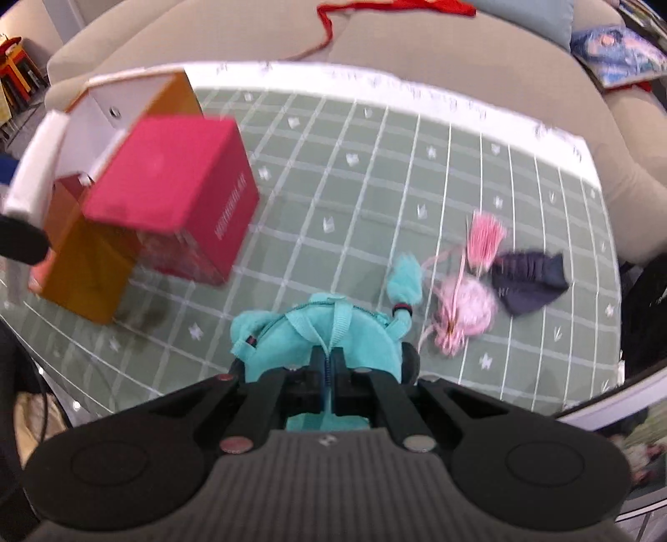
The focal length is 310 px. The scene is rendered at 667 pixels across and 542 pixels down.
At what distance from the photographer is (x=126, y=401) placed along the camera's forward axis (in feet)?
0.854

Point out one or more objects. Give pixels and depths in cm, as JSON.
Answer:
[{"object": "pink yarn ball", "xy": [471, 308], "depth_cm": 26.1}, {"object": "orange box", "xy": [87, 274], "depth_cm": 23.8}, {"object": "navy cloth", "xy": [530, 284], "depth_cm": 27.5}, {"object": "pink tassel", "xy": [485, 233], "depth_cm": 31.6}, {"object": "magenta box", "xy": [166, 183], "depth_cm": 20.9}, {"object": "teal plush toy", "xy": [316, 329], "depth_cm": 16.2}]

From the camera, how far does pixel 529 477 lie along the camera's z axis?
1.76 inches

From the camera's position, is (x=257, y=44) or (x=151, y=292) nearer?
(x=151, y=292)

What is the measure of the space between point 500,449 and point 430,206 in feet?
1.025

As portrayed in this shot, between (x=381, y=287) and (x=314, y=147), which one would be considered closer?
(x=381, y=287)

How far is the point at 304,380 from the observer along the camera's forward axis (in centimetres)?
11.4

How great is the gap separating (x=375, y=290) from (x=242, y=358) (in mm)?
172

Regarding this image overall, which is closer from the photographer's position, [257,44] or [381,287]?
[381,287]

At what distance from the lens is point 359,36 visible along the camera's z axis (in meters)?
0.489

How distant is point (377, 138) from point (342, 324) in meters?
0.299

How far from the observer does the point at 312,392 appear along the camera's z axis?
0.105 meters

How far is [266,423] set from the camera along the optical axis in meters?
0.070

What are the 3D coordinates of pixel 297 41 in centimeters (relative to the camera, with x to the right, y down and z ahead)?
(-6.4, -48.3, 49.4)

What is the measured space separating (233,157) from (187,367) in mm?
200

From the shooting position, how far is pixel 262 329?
164 millimetres

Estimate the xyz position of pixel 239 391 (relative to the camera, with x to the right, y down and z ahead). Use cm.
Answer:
(-2.8, 3.5, 9.1)

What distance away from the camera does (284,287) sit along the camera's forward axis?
0.301 metres
